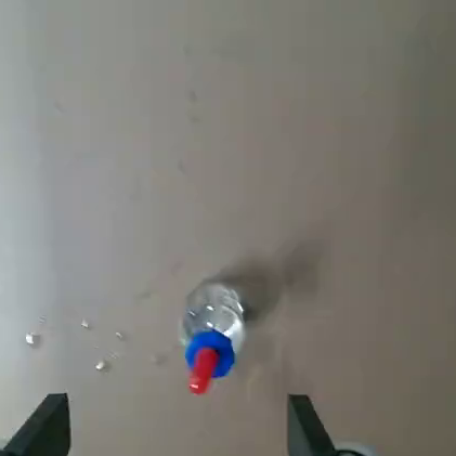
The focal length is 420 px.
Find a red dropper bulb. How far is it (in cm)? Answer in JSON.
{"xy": [206, 357], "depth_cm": 29.2}
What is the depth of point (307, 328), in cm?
40.8
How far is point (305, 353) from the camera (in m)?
0.414
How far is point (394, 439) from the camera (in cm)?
43.5
